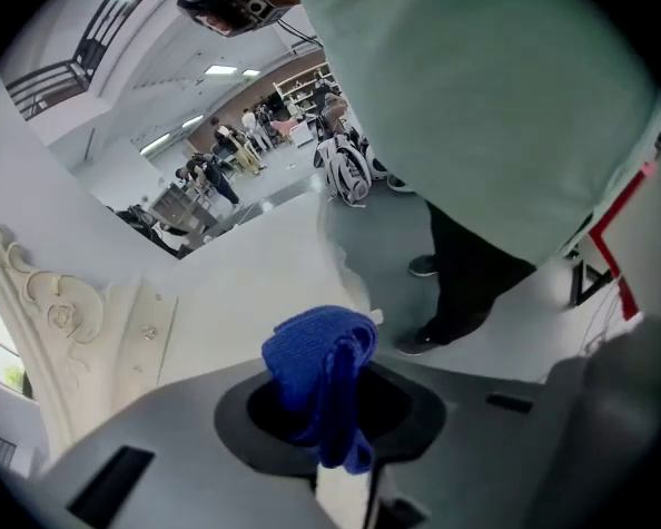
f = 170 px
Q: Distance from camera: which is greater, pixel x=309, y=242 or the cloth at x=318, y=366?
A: Pixel x=309, y=242, I'd say.
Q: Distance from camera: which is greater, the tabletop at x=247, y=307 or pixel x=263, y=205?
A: Pixel x=263, y=205, I'd say.
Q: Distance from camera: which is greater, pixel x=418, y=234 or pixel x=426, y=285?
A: Pixel x=418, y=234, I'd say.
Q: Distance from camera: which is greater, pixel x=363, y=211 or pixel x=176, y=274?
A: Pixel x=363, y=211, I'd say.
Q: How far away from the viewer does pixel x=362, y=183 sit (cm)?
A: I'd estimate 127.2 cm.
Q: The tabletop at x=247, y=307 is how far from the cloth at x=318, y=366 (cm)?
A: They're about 14.3 cm apart.
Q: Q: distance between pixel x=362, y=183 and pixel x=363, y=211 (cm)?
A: It comes to 22.9 cm.
